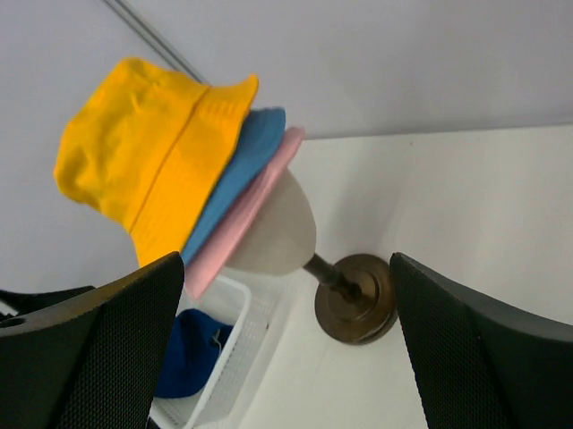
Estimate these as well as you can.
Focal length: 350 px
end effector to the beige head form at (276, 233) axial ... 11.0 cm
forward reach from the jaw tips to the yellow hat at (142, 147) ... 14.2 cm
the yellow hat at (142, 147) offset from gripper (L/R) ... left: 11.9 cm
